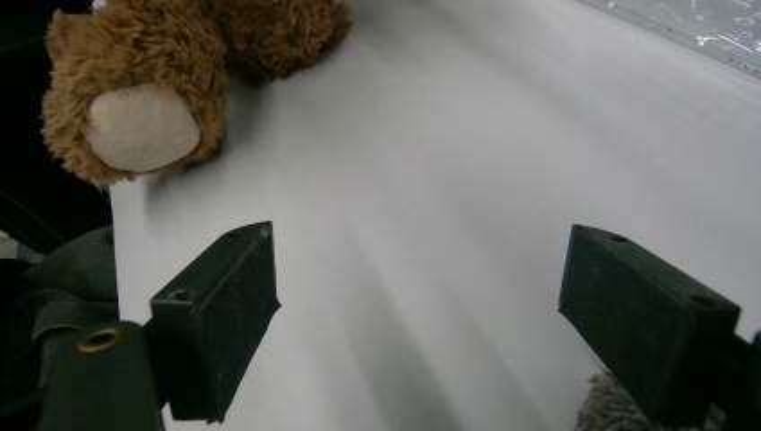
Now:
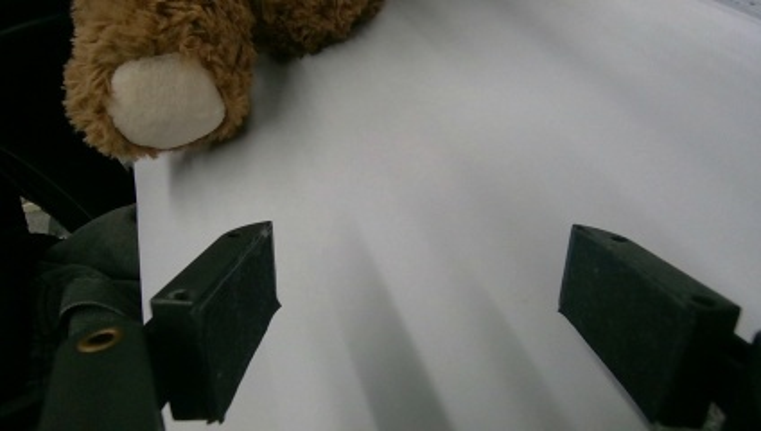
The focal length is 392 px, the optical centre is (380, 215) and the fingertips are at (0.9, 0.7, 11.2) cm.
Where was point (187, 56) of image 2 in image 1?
[163, 85]
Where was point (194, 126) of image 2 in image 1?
[170, 150]
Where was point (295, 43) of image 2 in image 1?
[266, 69]
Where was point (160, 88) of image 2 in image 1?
[137, 116]
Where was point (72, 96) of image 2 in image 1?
[51, 124]
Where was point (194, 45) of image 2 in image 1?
[169, 76]
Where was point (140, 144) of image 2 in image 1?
[118, 168]
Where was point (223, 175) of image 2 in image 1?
[198, 194]
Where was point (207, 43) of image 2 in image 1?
[181, 74]
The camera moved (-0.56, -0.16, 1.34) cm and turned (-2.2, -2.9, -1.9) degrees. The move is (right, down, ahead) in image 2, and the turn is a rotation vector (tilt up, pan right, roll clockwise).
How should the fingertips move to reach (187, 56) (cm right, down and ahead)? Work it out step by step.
Same point in image 1: (163, 85)
Lens distortion: small
Corrected for the turn = (163, 85) rotated by (2.2, 2.9, 1.9) degrees = (190, 65)
Disparity in y = 65 − 56 = 9 px, too small to triangulate
Depth ≈ 17.0 cm
Right of the camera = (x − centre x) × depth ÷ focal length = (187 − 380) × 17.0 ÷ 392 = -8.4 cm
Down from the camera = (y − centre y) × depth ÷ focal length = (56 − 215) × 17.0 ÷ 392 = -6.9 cm
From the fingertips = (right, down, depth) − fingertips = (-8.4, -6.9, 17.0) − (0.9, 0.7, 11.2) = (-9.3, -7.6, 5.8) cm
Would the fingertips close on that exact spot? no
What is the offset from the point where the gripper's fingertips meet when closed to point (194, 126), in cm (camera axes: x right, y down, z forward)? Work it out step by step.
Same point in image 1: (170, 150)
Lens distortion: small
Corrected for the turn = (170, 150) rotated by (2.2, 2.9, 1.9) degrees = (196, 130)
Disparity in y = 130 − 126 = 4 px, too small to triangulate
Depth ≈ 18.3 cm
Right of the camera = (x − centre x) × depth ÷ focal length = (194 − 380) × 18.3 ÷ 392 = -8.7 cm
Down from the camera = (y − centre y) × depth ÷ focal length = (126 − 215) × 18.3 ÷ 392 = -4.2 cm
From the fingertips = (right, down, depth) − fingertips = (-8.7, -4.2, 18.3) − (0.9, 0.7, 11.2) = (-9.6, -4.9, 7.1) cm
Would the fingertips close on that exact spot? no
